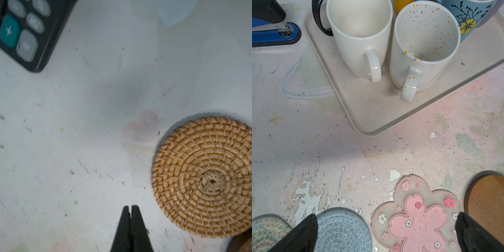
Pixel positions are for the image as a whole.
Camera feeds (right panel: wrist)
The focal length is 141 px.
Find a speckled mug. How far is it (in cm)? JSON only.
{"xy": [425, 43], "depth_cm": 23.6}
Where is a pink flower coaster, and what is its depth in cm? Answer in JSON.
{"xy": [416, 218], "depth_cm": 24.2}
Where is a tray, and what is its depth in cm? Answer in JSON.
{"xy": [386, 113], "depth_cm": 26.6}
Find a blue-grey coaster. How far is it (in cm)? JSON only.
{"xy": [342, 231], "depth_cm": 22.8}
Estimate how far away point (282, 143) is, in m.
0.248
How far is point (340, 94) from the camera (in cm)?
26.2
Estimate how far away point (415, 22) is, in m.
0.211
